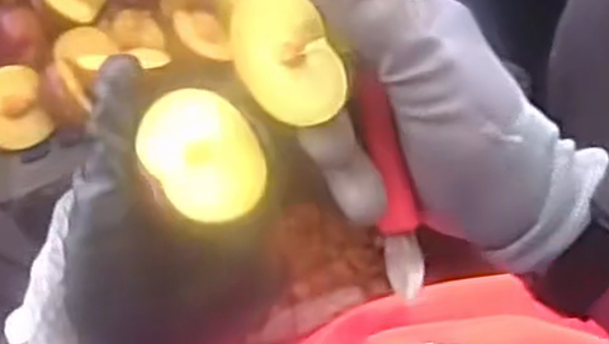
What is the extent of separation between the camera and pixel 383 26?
0.32 metres

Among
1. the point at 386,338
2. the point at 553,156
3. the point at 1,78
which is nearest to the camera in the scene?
the point at 553,156

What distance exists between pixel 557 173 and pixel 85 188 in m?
0.18

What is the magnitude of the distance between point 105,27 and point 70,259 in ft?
1.13

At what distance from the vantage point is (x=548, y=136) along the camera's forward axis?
0.35m

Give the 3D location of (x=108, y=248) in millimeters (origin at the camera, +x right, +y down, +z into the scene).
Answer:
(-75, 29, 357)

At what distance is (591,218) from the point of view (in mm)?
338

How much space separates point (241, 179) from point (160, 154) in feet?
0.11

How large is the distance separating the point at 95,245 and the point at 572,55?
1.059ft

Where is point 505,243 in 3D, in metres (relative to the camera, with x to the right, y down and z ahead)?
(0.077, 0.027, 0.353)

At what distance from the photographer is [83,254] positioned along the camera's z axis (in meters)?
0.35

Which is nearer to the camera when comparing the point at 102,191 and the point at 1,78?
the point at 102,191

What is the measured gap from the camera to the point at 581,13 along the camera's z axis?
537 mm

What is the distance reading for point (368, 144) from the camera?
0.36 metres

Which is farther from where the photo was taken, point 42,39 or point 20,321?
point 42,39

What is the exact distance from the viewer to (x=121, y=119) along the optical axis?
1.160ft

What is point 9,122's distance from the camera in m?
0.61

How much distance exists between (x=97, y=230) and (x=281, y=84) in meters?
0.09

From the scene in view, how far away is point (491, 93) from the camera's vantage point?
1.102 feet

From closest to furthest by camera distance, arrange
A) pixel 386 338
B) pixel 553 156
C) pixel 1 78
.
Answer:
1. pixel 553 156
2. pixel 386 338
3. pixel 1 78

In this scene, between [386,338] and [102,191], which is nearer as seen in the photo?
[102,191]

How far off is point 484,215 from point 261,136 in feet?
0.30

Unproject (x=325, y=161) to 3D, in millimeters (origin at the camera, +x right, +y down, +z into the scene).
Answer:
(8, -4, 359)
